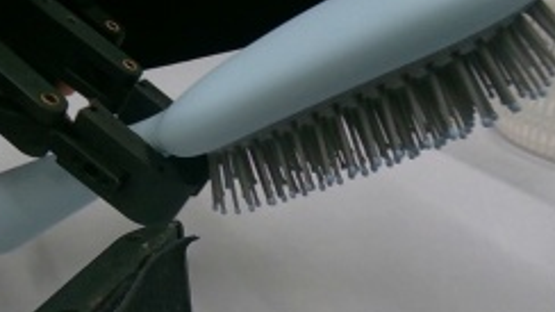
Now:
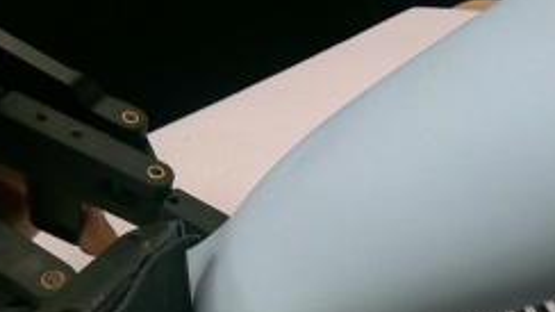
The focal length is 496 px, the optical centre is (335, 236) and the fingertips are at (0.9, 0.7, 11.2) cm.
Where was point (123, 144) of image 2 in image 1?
[107, 41]
